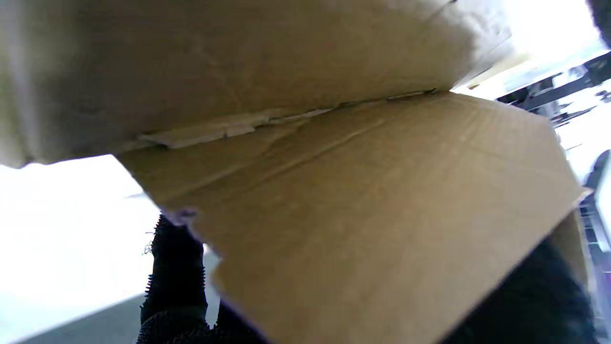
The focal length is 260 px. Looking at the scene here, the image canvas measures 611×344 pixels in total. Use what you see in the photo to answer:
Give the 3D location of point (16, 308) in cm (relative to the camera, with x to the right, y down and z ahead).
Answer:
(-45.1, 21.2, 40.4)

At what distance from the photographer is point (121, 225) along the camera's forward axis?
533 millimetres

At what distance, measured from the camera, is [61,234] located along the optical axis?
0.469m

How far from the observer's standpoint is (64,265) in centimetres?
46.0

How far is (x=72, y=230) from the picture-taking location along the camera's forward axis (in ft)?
1.576

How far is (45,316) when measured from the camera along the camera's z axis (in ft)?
1.388

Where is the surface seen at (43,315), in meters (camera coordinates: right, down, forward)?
(-0.424, 0.232, 0.423)

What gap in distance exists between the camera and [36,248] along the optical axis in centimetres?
44.3

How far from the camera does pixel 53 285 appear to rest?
1.449ft

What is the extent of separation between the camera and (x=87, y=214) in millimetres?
499

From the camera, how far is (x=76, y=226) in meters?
0.484

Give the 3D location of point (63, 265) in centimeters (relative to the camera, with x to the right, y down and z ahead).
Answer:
(-42.0, 16.1, 45.9)
